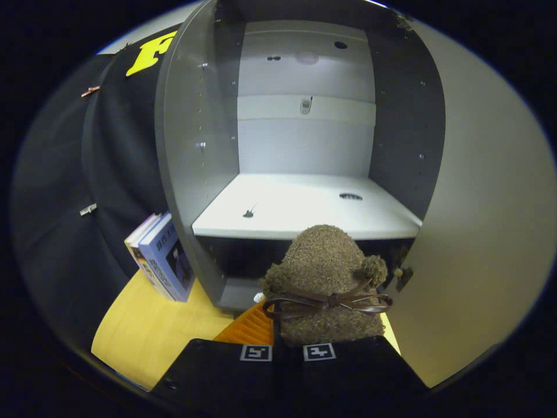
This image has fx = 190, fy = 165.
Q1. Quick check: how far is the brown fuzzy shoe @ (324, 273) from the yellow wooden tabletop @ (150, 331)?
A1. Approximately 50.4 cm.

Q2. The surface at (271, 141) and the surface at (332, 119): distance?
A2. Approximately 15.9 cm.

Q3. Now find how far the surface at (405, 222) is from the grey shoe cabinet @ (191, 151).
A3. Approximately 32.1 cm.

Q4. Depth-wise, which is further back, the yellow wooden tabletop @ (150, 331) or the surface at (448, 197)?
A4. The yellow wooden tabletop @ (150, 331).

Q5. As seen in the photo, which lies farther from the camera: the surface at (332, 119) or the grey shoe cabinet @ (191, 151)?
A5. The surface at (332, 119).

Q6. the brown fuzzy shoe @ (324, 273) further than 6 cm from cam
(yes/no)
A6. Yes.

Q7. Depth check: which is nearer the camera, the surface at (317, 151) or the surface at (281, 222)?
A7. The surface at (281, 222).

